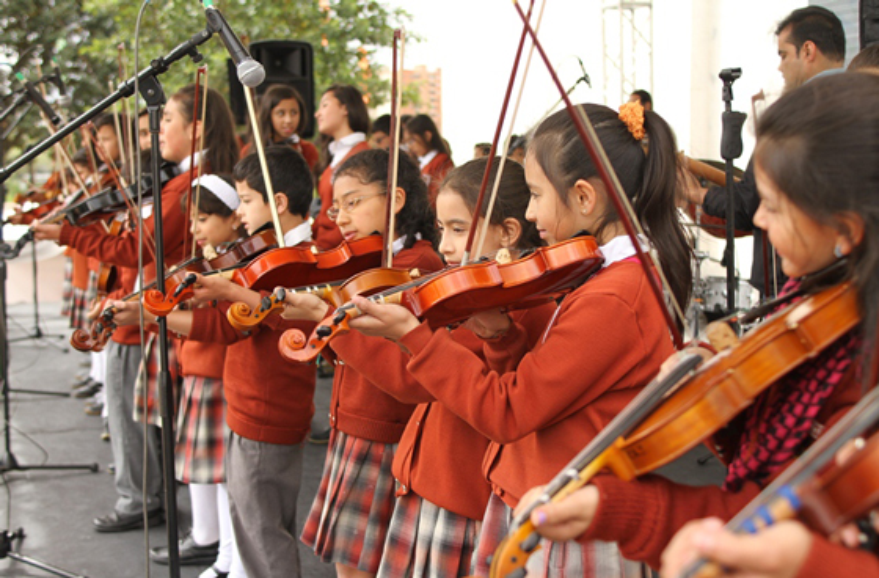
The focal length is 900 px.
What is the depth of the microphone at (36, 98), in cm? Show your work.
Edges: (56, 71), (56, 126)
Physical size across the view ≈ 17.9 cm
Apparent size = 126 − 71 = 55 px
Depth = focal length × physical size / apparent size = 900 × 17.9 / 55 = 292.9 cm
